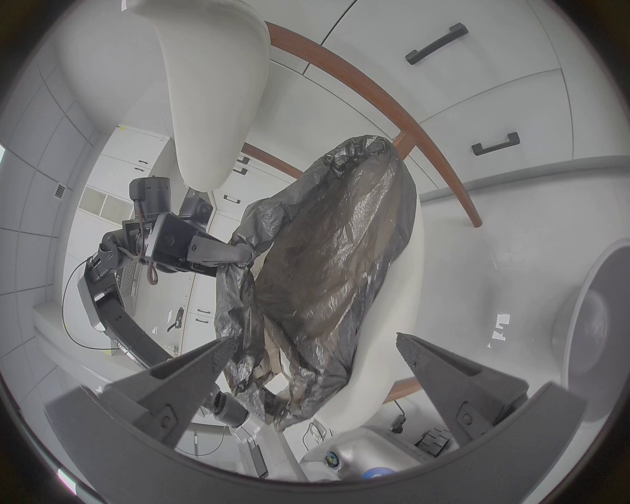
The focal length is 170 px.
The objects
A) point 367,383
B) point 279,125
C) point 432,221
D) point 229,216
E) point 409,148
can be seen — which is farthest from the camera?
point 229,216

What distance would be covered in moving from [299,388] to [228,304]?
9.9 centimetres

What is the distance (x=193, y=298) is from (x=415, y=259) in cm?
142.5

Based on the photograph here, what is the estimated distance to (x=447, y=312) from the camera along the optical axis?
380 mm

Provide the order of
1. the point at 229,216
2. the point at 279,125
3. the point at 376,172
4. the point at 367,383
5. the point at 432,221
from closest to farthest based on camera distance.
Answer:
the point at 367,383 → the point at 376,172 → the point at 279,125 → the point at 432,221 → the point at 229,216

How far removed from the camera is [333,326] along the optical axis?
0.393ft

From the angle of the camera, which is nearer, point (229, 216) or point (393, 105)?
point (393, 105)

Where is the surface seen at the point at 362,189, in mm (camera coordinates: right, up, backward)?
(47, 61, -155)

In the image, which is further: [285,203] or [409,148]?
[409,148]

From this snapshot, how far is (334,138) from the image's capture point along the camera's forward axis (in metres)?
0.347

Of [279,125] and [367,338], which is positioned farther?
[279,125]

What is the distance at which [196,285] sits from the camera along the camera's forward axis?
1.107 meters

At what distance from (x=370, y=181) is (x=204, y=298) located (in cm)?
138.1

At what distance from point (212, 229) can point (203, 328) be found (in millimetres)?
767

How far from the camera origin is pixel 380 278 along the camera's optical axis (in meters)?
0.117

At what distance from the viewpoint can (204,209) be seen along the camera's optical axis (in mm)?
186

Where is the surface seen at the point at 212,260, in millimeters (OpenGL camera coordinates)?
(-96, -7, -146)

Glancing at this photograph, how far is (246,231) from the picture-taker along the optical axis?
0.515 ft

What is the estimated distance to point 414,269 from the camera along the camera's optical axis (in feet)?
0.395

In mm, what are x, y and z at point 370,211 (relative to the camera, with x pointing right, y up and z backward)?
(49, 36, -142)

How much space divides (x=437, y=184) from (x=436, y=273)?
0.848 feet

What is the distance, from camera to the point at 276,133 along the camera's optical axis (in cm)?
36.5

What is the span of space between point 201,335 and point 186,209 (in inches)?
53.79
